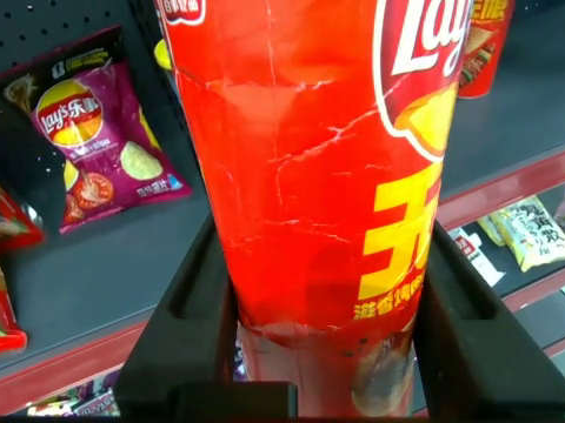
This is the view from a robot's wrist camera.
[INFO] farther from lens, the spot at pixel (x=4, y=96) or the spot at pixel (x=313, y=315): the spot at pixel (x=4, y=96)
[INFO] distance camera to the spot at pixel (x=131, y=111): 50.1 centimetres
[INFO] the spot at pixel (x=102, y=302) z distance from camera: 41.4 centimetres
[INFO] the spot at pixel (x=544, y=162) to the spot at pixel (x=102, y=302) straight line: 51.9 centimetres
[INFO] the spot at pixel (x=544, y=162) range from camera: 44.3 centimetres
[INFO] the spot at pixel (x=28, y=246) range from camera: 50.0 centimetres
